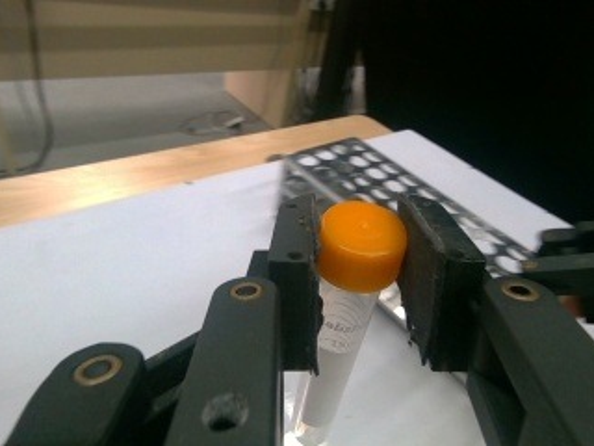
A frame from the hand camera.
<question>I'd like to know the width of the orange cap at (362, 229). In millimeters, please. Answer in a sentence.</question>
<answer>The orange cap at (362, 229) is approximately 20 millimeters in width.</answer>
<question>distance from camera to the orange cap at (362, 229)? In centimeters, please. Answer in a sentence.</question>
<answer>Relative to the camera, the orange cap at (362, 229) sits at a depth of 10.0 centimeters.</answer>
